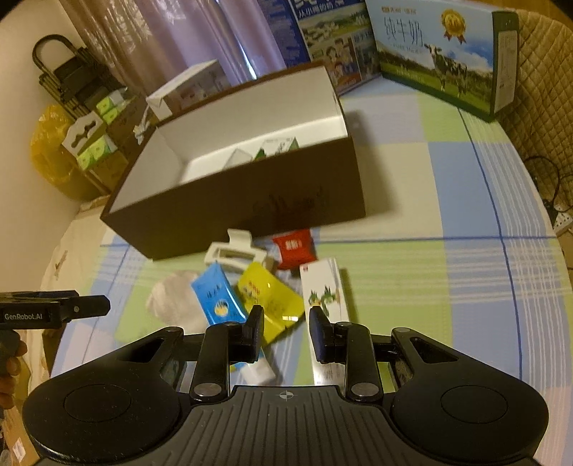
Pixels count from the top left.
(1) i need the depth for the surface at (118, 46)
Round it.
Solution: Looks like 46 inches.
(2) Please tell me the depth of the surface at (479, 196) as seen from the camera. Round it.
Solution: The camera is 11 inches from the surface at (479, 196).
(3) does the surface at (141, 243) sit closer to the lens than the surface at (245, 131) does
Solution: Yes.
(4) Depth to the surface at (494, 353), please. Round it.
Solution: 7 inches, roughly.
(5) Would the surface at (261, 284) be farther from the viewpoint than the surface at (164, 419)?
Solution: Yes.
(6) How far is the surface at (141, 243) located from the surface at (261, 284)? Round it.
Solution: Approximately 9 inches.
(7) How far is the surface at (479, 196) to the surface at (164, 419)? Round it.
Solution: It's about 15 inches.
